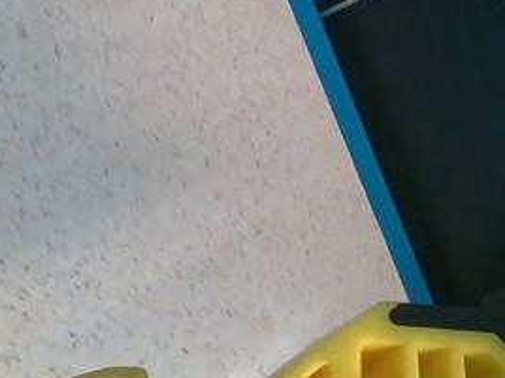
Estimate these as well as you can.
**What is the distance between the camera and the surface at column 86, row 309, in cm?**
The picture puts the surface at column 86, row 309 at a depth of 40.3 centimetres.

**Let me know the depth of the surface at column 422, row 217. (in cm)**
The distance from the camera to the surface at column 422, row 217 comes out to 73.3 centimetres.

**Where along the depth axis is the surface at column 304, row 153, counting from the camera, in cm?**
The surface at column 304, row 153 appears at a camera distance of 62.0 centimetres.

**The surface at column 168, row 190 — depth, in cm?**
The depth of the surface at column 168, row 190 is 47.6 centimetres.

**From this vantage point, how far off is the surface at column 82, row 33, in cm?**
The range from the camera to the surface at column 82, row 33 is 45.5 centimetres.

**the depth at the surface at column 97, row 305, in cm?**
The range from the camera to the surface at column 97, row 305 is 40.9 centimetres.

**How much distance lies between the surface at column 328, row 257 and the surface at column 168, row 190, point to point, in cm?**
The 3D distance between the surface at column 328, row 257 and the surface at column 168, row 190 comes to 18.0 centimetres.

